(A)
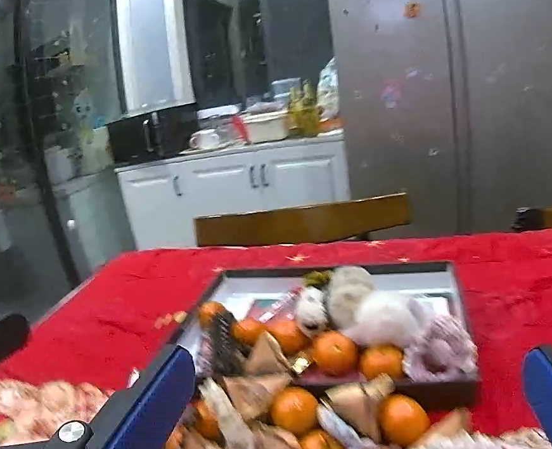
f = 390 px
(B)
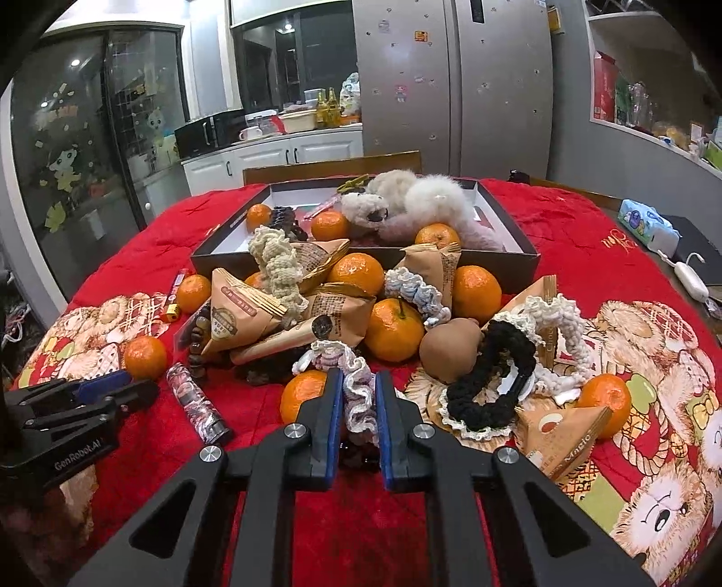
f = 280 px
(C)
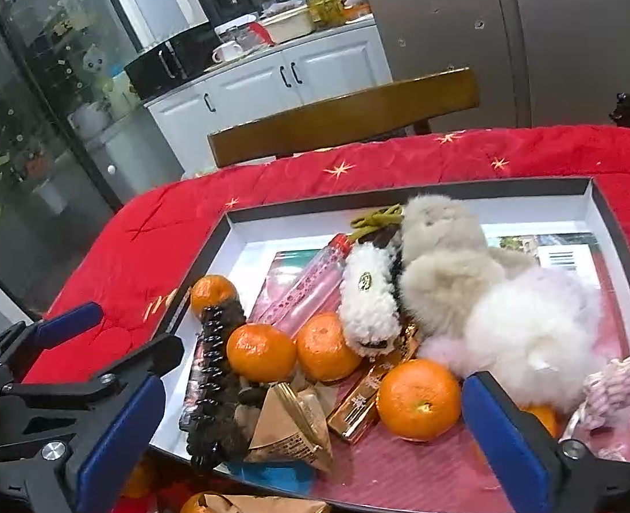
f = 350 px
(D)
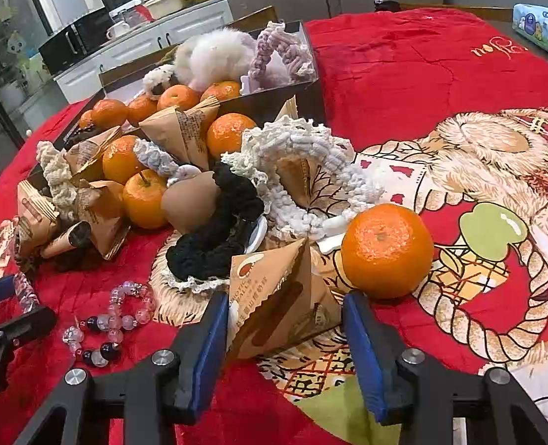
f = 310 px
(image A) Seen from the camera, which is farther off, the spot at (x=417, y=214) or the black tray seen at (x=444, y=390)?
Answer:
spot at (x=417, y=214)
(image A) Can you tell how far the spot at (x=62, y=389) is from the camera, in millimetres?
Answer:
399
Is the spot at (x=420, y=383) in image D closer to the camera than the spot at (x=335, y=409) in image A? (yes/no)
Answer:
Yes.
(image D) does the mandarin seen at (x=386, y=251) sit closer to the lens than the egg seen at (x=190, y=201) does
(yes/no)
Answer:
Yes.
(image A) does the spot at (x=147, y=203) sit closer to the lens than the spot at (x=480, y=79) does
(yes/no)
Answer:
No.
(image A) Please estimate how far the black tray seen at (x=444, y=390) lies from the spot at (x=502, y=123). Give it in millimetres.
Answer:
1145
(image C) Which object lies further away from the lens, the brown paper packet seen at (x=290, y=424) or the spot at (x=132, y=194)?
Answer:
spot at (x=132, y=194)
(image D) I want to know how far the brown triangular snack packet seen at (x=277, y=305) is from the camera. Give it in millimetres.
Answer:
100
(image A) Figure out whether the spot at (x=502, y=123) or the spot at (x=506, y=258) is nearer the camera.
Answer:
spot at (x=506, y=258)
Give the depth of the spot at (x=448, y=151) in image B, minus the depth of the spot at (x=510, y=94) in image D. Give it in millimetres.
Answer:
862
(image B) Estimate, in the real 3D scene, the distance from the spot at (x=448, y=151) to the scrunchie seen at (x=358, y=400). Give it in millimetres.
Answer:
1252
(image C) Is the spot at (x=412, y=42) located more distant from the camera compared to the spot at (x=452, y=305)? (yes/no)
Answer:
Yes.
